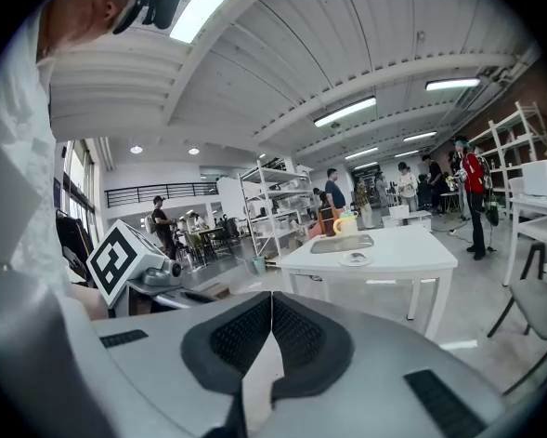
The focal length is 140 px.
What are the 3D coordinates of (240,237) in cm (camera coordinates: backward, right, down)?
(-432.5, -105.1, 58.2)

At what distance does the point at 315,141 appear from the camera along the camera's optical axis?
3.955 meters

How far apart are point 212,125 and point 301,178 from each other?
2.366 meters

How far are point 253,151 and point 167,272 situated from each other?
3567mm

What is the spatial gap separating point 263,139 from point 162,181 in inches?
135.45

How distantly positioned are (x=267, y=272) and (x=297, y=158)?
12.285 feet

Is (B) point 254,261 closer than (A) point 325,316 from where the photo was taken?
No

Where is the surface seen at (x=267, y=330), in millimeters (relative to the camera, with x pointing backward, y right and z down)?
(-93, -4, 88)

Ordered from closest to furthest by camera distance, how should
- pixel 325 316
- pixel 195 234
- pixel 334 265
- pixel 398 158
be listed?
pixel 325 316
pixel 334 265
pixel 195 234
pixel 398 158

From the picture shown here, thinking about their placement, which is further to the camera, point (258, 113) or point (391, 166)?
point (391, 166)

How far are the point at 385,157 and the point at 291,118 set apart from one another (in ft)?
14.574

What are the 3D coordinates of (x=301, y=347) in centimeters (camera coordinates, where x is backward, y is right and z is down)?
(-6.5, 1.6, 7.6)

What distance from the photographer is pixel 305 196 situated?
332.2cm

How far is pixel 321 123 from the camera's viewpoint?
2392 mm

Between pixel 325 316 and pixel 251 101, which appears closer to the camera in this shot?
pixel 325 316

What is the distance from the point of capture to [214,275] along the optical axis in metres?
2.389

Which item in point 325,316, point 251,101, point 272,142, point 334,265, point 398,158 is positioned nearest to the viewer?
point 325,316

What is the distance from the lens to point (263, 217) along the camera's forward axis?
261.6 cm

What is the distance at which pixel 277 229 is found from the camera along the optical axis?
2.594 m

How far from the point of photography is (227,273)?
2.439 metres

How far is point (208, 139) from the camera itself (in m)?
2.362

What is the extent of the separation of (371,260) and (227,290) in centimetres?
193.3

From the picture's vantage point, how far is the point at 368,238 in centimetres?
76.9
